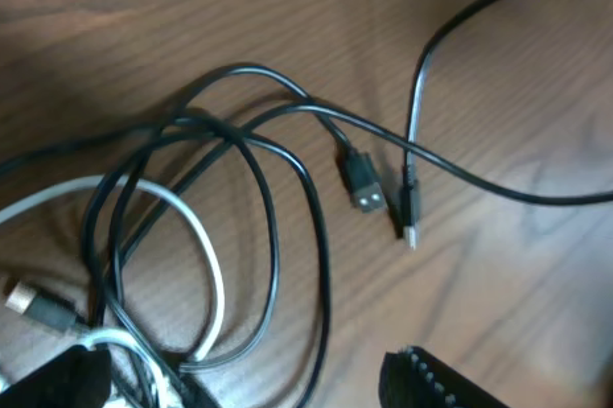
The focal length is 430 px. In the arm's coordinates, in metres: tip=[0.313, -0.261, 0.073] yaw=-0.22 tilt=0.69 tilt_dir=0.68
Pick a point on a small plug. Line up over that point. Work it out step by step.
Small plug: pixel (360, 174)
Spot straight below the gripper: (149, 317)
Error right in the image ~ 0.095 m
Error up in the image ~ 0.063 m
Image right, in the arm's axes = (cos(yaw), sin(yaw)) = (cos(-0.22), sin(-0.22)) = (0.976, -0.218)
Image up, in the arm's axes = (-sin(yaw), cos(yaw)) = (0.218, 0.976)
Move = error right * image right + error up * image up = 0.095 * (0.976, -0.218) + 0.063 * (0.218, 0.976) = (0.106, 0.041) m
New position = tip + move = (0.313, -0.261) + (0.106, 0.041) = (0.419, -0.220) m
Distance to move = sqrt(0.106**2 + 0.041**2) = 0.114 m
Already lined up (within 0.02 m)? 0.114 >= 0.02, so no
